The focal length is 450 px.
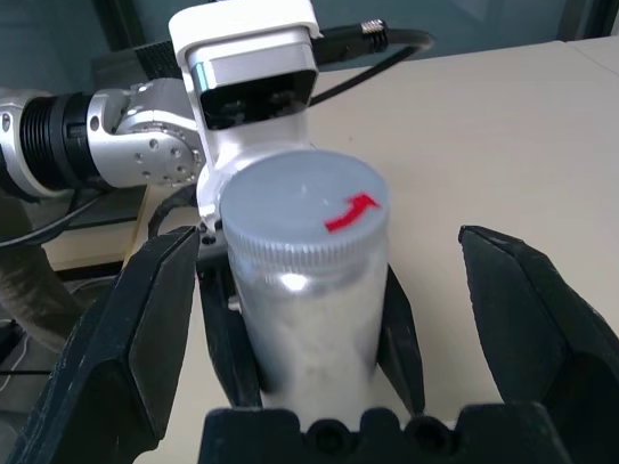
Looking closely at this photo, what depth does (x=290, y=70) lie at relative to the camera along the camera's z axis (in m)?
0.14

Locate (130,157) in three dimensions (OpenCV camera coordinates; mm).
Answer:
(-106, -44, 260)

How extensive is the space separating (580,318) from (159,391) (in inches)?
3.15

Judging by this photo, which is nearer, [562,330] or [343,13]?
[562,330]

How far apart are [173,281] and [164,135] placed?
0.17 m

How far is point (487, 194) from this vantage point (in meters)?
0.42

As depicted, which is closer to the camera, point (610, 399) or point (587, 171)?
point (610, 399)

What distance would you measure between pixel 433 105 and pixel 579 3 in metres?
1.02

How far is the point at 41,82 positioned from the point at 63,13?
221 millimetres

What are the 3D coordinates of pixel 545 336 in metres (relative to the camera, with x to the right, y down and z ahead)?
(0.043, 0.019, 0.083)

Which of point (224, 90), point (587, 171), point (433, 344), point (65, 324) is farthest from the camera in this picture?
point (65, 324)

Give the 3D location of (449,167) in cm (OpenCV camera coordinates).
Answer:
(14.4, -6.7, 46.6)

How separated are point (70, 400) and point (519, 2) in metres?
1.48

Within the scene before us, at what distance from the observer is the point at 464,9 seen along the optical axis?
4.046ft

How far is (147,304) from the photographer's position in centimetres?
8.6

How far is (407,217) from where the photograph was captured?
1.343 ft

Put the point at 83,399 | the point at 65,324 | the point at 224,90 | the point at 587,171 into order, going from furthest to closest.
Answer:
the point at 65,324
the point at 587,171
the point at 224,90
the point at 83,399

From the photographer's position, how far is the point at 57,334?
3.676 ft

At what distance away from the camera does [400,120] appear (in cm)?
56.1

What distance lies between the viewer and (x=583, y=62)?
65.5cm

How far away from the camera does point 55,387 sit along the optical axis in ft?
0.23

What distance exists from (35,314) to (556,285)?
1205 millimetres

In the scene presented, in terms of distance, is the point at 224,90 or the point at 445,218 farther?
the point at 445,218
